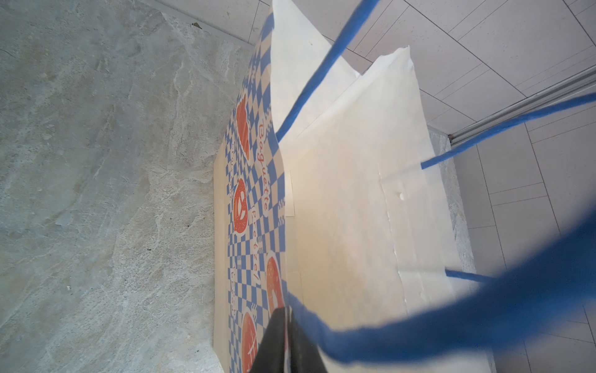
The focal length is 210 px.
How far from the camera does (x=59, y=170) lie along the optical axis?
27.2cm

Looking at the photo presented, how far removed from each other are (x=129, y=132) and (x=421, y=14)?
61.0cm

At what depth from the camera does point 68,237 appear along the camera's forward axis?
0.262m

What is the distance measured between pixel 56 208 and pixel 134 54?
254 millimetres

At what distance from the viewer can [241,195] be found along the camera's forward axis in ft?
0.613

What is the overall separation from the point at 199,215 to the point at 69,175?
0.169m

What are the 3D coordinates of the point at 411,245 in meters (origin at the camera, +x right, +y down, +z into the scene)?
(0.116, 0.044, 0.196)

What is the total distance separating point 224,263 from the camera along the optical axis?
0.275 m

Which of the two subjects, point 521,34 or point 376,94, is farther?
point 521,34

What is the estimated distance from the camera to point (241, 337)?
18.3 cm

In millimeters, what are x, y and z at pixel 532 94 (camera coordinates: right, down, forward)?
(694, -272, 591)

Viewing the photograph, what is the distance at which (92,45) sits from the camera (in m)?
0.324

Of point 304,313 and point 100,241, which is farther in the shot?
point 100,241

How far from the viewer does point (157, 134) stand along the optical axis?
334mm

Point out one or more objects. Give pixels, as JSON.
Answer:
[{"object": "paper bag", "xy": [339, 209]}]

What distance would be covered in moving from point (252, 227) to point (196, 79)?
352mm

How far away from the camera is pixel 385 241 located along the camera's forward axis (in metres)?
0.220
